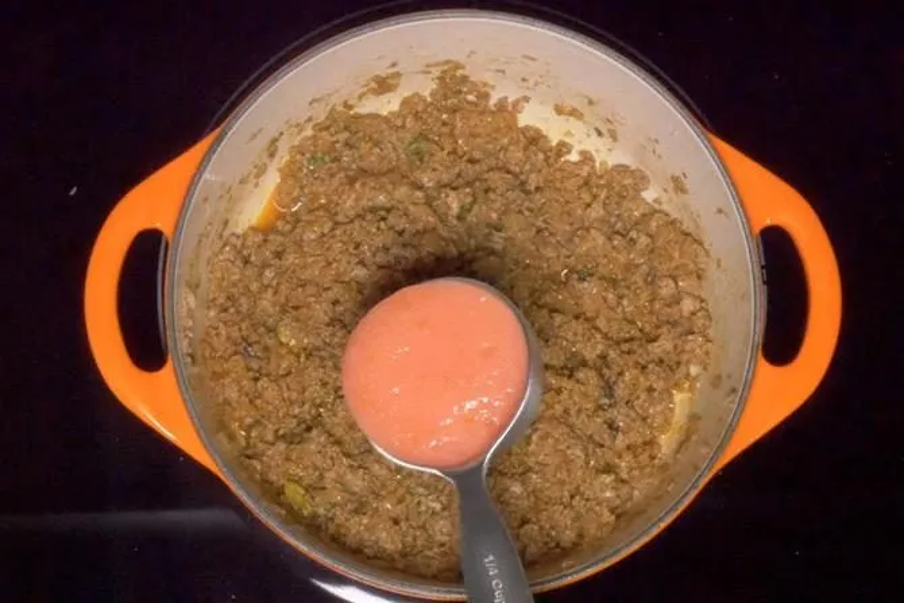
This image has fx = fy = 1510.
> At what distance from the camera does the browned ground meat seen at (497,239) appear, in millimeters? Roughly is fine.
591
> What's the distance between the pot handle seen at (104,302) and the browned ground meat seen at (497,239), in millimeters? Roughly is fine.
156
> Which has more distance from the camera: the pot handle seen at (104,302) or the spot at pixel (120,82)?
spot at pixel (120,82)
> How far is the spot at pixel (857,359) from me, looking through this camera, in millimeters? Roughly is fine.
580
